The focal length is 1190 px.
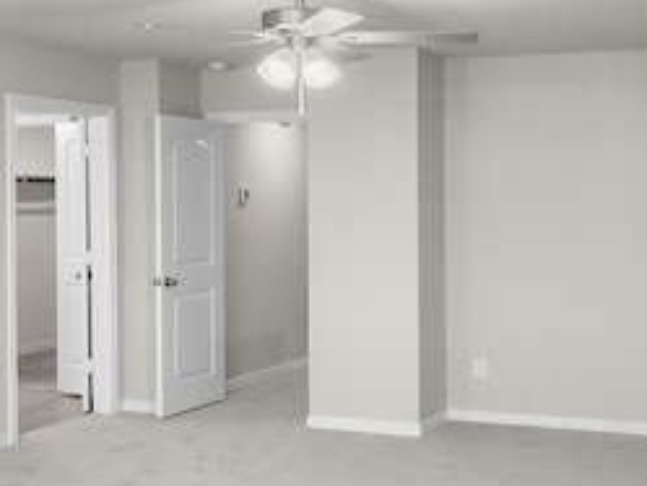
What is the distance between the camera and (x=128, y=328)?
25.5 feet

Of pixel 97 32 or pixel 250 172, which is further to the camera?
pixel 250 172

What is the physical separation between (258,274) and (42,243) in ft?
8.41

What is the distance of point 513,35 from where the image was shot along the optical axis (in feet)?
21.9

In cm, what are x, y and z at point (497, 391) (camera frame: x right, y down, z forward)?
(109, 94, 772)

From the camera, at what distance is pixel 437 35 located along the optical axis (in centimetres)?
460

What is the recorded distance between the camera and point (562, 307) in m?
7.57

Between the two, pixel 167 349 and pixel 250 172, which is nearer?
pixel 167 349

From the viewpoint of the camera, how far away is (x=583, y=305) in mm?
7527

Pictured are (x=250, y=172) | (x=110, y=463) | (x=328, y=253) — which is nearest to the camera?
(x=110, y=463)

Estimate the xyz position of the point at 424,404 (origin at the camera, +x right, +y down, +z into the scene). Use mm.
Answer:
(597, 964, 7251)

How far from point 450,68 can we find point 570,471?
2704 millimetres

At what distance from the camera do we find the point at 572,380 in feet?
24.8

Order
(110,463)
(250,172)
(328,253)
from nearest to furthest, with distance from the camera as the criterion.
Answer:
(110,463) → (328,253) → (250,172)

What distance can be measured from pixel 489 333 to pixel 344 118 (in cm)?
169

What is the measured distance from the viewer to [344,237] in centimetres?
729

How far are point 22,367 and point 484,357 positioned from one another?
404 centimetres

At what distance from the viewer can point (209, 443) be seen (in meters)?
6.80

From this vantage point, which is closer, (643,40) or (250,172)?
(643,40)

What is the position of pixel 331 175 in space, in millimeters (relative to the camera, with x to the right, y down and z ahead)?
(41, -409, 7291)

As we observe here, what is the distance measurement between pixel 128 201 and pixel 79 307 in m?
1.04

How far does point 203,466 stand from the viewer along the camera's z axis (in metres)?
6.18

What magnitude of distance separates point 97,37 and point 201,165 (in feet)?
5.59
